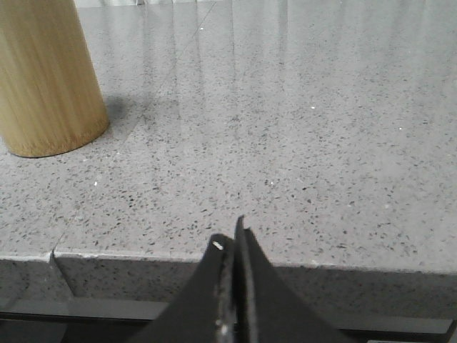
<question>Tell me how much farther the gripper must advance to line up with the bamboo cylinder located at (43, 76).</question>
<answer>13.9 cm</answer>
<question>In the wrist camera image, what side-to-side and up-down translation aligns the tool tip with the bamboo cylinder located at (43, 76)?</question>
<answer>left by 12.4 cm; up by 4.3 cm</answer>
